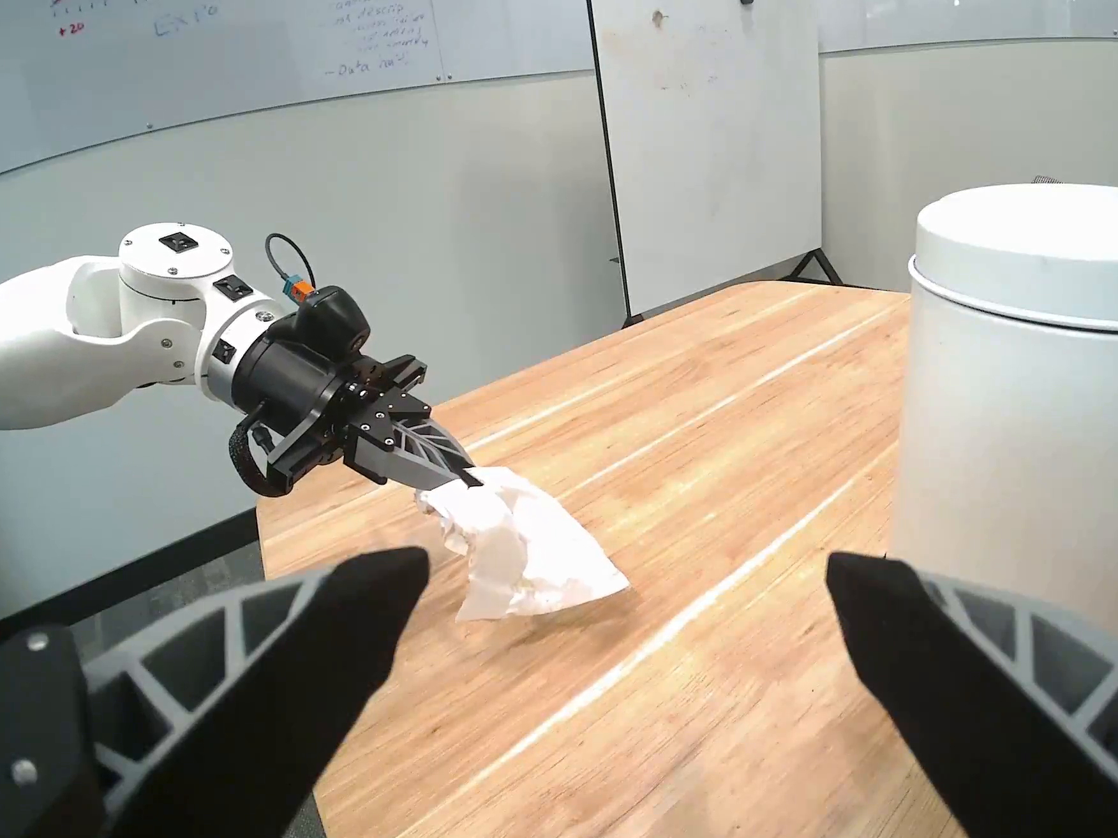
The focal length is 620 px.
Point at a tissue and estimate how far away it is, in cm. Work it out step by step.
Position in the image: (533, 551)
Endpoints: (496, 466), (547, 613)
Apparent span = sqrt((547 - 496)^2 + (613 - 466)^2) = 156 px
Real span ≈ 10.4 cm
Depth = focal length * real span / apparent span = 620 * 10.4 / 156 = 41.3 cm
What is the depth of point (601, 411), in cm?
74.8
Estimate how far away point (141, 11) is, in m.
1.317
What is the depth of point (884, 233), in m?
2.819
